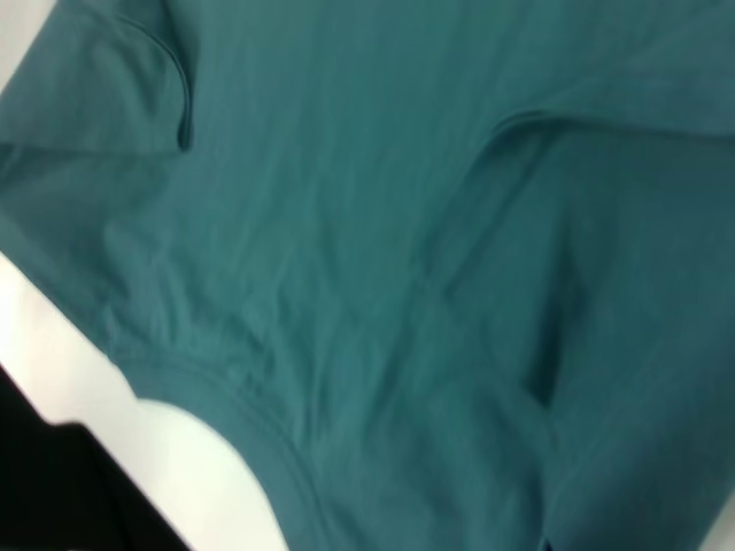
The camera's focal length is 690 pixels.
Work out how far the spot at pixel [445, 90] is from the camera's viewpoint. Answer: Approximately 27.3 centimeters
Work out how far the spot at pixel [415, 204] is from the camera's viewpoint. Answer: Approximately 27.8 centimeters
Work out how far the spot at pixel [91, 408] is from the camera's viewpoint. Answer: Approximately 43.5 centimeters
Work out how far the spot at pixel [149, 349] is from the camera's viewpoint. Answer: Approximately 37.8 centimeters
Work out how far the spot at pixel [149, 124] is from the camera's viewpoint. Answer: Approximately 40.9 centimeters
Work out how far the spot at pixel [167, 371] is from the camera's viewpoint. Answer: Approximately 36.8 centimeters
